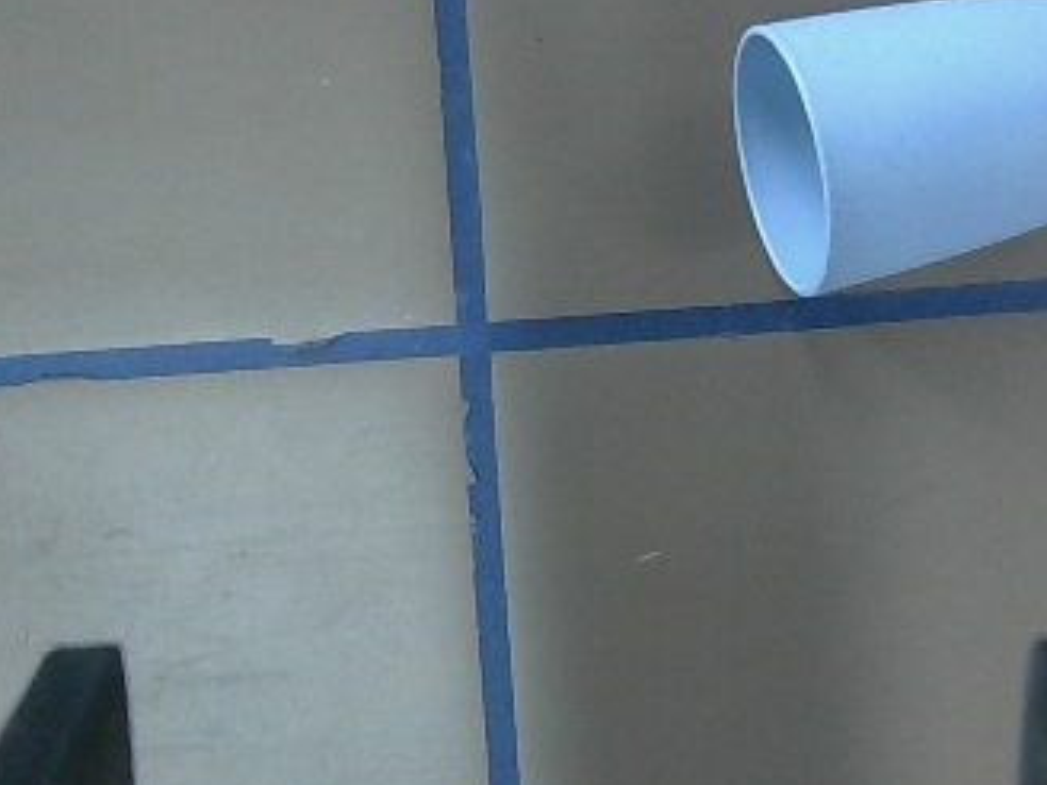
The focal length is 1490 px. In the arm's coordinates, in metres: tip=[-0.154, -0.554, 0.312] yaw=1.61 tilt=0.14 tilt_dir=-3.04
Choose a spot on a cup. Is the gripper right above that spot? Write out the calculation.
Cup: at (927, 129)
Where the gripper would land: (536, 368)
Gap right in the picture ~ 0.102 m
Gap up in the picture ~ 0.069 m
Picture right, in the arm's axes = (cos(yaw), sin(yaw)) = (cos(1.61), sin(1.61)) = (-0.039, 0.999)
Picture up, in the arm's axes = (-sin(yaw), cos(yaw)) = (-0.999, -0.039)
Move = gap right * picture right + gap up * picture up = 0.102 * (-0.039, 0.999) + 0.069 * (-0.999, -0.039) = (-0.073, 0.099) m
Goal = tip + move = (-0.154, -0.554) + (-0.073, 0.099) = (-0.227, -0.455) m
Length of the move = sqrt((-0.073)**2 + 0.099**2) = 0.123 m
Lined up (within 0.02 m)? 0.123 >= 0.02, so no
